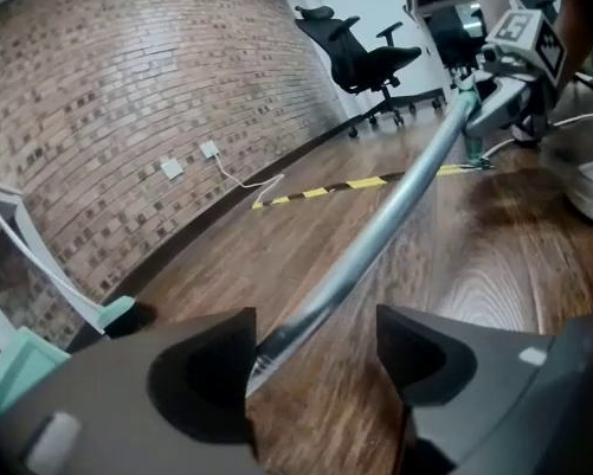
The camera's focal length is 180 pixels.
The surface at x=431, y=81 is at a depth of 1.198 m.
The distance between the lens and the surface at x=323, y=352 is 0.167 m.
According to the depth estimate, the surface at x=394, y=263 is 0.201 m from the camera.
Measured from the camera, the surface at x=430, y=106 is 0.923 m away.
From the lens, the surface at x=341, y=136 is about 1.461 m away.
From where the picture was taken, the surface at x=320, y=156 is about 1.045 m away.
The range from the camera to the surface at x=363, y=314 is 0.175 m.
